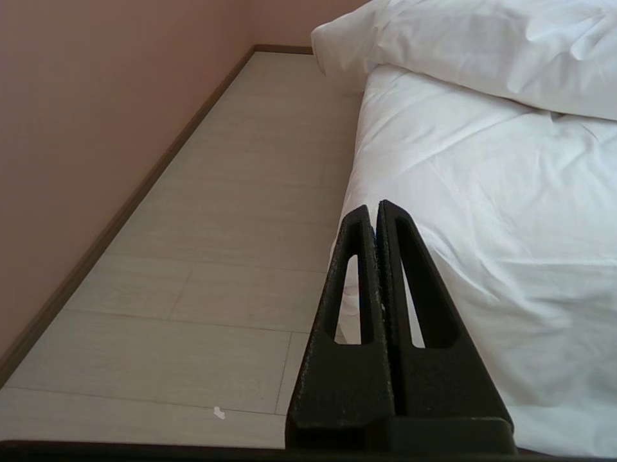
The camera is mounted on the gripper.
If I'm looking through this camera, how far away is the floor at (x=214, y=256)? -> About 1135mm.
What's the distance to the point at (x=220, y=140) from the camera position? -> It's about 1621mm away.
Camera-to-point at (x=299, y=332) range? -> Roughly 947mm from the viewpoint.
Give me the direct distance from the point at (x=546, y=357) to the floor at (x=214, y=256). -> My estimate is 880mm.
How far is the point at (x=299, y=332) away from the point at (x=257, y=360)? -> They're about 114mm apart.
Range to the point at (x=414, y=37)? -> The depth is 616mm.
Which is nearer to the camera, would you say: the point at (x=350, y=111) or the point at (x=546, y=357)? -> Should be the point at (x=546, y=357).
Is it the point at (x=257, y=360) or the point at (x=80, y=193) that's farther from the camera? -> Farther: the point at (x=80, y=193)
